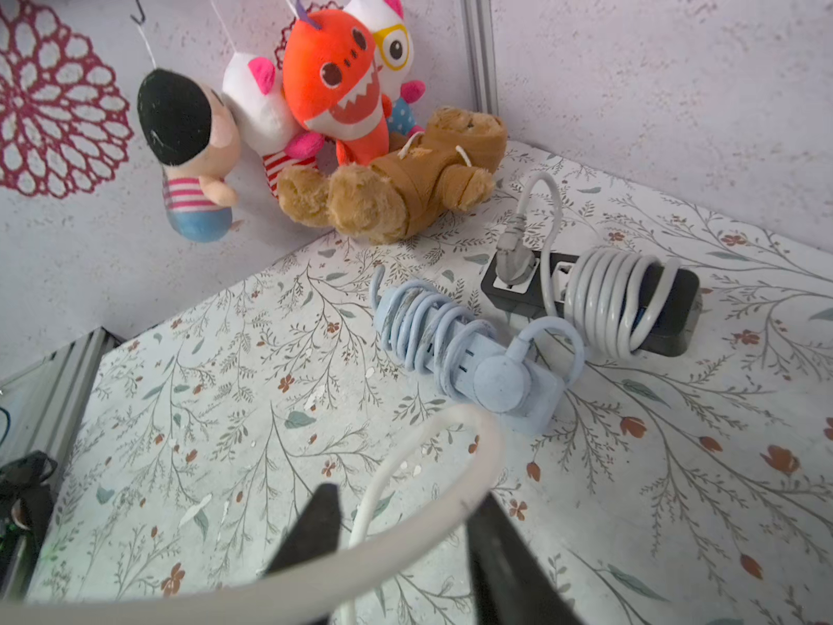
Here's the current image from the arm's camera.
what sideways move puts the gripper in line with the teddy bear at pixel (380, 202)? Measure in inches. Left: 0.9 inches
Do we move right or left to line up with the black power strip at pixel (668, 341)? Right
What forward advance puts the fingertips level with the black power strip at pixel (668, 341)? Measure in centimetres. 13.4 centimetres
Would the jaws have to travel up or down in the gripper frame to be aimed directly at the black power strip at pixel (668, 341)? Down
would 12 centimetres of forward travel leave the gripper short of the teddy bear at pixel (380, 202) Yep
